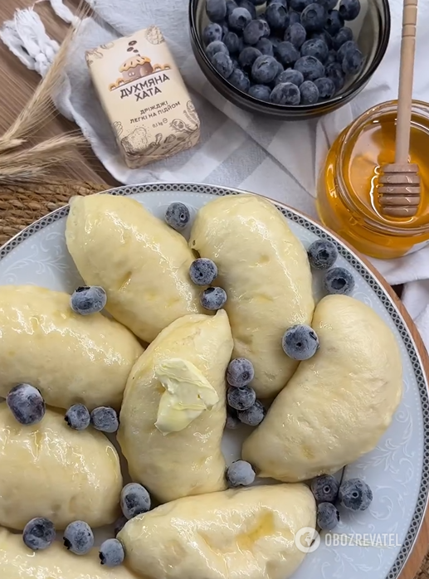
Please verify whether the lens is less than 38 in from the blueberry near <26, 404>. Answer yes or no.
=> yes
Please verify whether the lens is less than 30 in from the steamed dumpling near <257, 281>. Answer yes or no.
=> yes
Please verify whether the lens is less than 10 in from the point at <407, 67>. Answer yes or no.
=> no
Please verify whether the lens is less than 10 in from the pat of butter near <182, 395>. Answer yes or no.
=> no
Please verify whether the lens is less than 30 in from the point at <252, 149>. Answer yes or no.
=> yes
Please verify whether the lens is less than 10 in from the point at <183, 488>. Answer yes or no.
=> no
